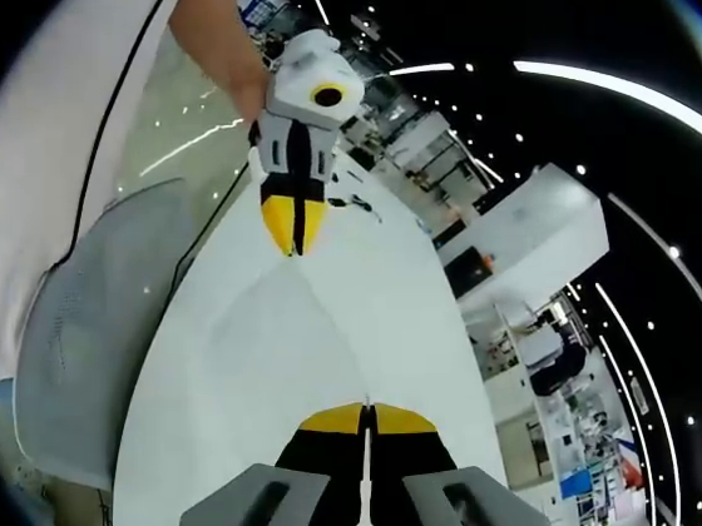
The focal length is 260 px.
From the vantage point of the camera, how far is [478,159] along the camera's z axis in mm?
5344

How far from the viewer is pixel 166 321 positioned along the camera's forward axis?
33.0 centimetres

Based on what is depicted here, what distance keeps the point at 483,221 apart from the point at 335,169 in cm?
255.8

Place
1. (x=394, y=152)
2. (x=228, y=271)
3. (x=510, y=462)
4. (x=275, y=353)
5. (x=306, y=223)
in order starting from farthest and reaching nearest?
(x=394, y=152)
(x=510, y=462)
(x=228, y=271)
(x=275, y=353)
(x=306, y=223)

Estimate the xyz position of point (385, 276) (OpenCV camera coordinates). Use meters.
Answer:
(0.125, 0.048, 0.959)

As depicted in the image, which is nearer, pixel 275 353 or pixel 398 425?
pixel 398 425

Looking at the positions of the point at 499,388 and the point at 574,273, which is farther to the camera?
the point at 574,273

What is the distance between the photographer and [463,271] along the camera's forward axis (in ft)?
8.848

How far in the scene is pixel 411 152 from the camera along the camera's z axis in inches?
225.76

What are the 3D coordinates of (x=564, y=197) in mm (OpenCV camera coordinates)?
(2430, -806, 2248)

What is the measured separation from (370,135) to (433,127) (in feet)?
5.255

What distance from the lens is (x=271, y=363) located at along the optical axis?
0.427 meters

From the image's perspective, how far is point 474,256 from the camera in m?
2.686

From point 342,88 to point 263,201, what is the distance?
4.58 inches

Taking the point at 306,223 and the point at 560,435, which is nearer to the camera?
the point at 306,223

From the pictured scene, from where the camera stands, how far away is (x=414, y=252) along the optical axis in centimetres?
138.1

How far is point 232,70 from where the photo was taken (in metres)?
0.206

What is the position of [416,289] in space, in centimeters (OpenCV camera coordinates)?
(27.6, 11.3, 108.6)

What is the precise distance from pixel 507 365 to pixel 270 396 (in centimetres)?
408.9

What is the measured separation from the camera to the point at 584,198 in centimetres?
199.0

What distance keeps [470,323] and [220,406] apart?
3022 millimetres

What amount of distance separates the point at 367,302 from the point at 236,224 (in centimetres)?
42.3

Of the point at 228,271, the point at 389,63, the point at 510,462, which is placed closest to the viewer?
the point at 228,271
